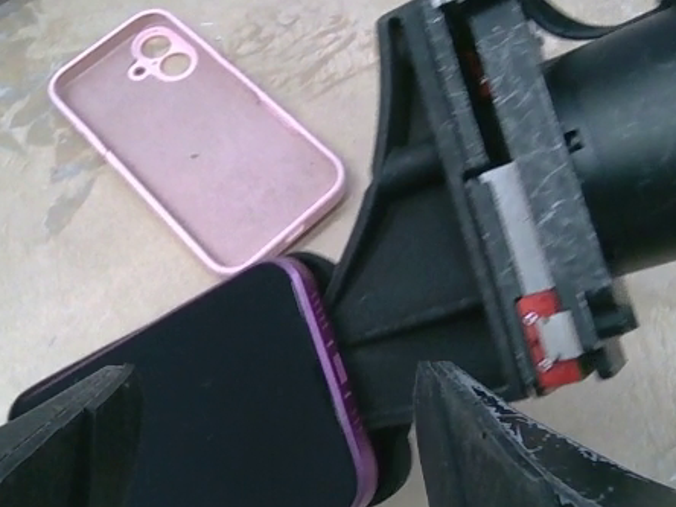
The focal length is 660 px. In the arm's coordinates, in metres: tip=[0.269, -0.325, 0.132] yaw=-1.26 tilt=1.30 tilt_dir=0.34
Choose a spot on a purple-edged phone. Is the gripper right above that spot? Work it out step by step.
Purple-edged phone: at (258, 463)
Where the gripper would land: (289, 403)
Error right in the picture ≈ -0.009 m
Error up in the picture ≈ -0.013 m
Picture right, in the arm's axes = (cos(yaw), sin(yaw)) = (cos(-1.26), sin(-1.26)) = (0.306, -0.952)
Picture up, in the arm's axes = (-sin(yaw), cos(yaw)) = (0.952, 0.306)
Move = error right × picture right + error up × picture up = -0.009 × (0.306, -0.952) + (-0.013) × (0.952, 0.306) = (-0.015, 0.005) m
Goal = tip + move = (0.269, -0.325) + (-0.015, 0.005) = (0.254, -0.320) m
Distance to move = √((-0.015)² + 0.005²) = 0.016 m
Lined up (within 0.02 m)? 0.016 < 0.02, so yes
